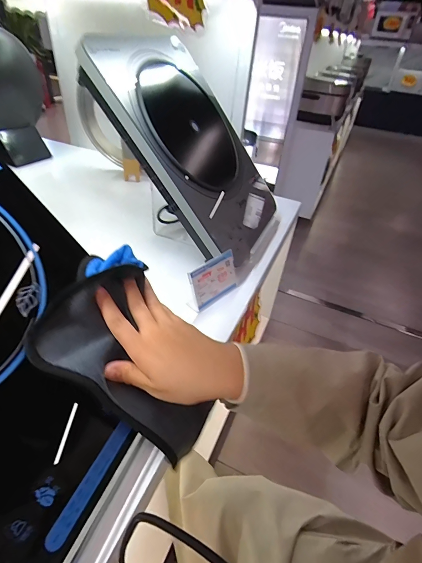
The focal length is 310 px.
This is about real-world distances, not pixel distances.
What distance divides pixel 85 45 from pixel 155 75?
0.406 metres

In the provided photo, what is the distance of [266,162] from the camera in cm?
159.2

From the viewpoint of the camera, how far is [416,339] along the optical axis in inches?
47.12

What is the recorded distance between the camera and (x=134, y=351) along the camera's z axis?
324 millimetres

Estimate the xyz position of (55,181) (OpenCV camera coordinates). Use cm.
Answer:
(-47.7, -30.6, 96.1)

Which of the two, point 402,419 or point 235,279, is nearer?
point 402,419

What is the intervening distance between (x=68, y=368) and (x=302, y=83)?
149.0cm

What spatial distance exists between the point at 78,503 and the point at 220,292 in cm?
33.0

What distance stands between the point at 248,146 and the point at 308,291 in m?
0.781

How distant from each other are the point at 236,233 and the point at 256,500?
0.419 metres

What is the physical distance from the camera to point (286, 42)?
4.293 ft

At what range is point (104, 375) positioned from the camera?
12.17 inches

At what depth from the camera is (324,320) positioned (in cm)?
124.9

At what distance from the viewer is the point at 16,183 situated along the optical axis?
0.329 meters

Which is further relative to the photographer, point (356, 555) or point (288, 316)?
point (288, 316)

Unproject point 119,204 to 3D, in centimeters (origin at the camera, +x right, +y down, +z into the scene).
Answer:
(-21.3, -17.9, 73.4)

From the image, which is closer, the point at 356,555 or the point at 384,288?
the point at 356,555

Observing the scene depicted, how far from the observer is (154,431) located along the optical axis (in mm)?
323

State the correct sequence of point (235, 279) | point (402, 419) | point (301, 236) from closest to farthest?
point (402, 419)
point (235, 279)
point (301, 236)

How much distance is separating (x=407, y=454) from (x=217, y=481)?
1.090 feet

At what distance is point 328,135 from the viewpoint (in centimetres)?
147.3

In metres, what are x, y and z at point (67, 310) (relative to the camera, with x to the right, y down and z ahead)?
(-0.140, 0.028, 0.306)

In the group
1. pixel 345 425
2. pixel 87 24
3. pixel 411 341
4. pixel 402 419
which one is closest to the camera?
pixel 402 419
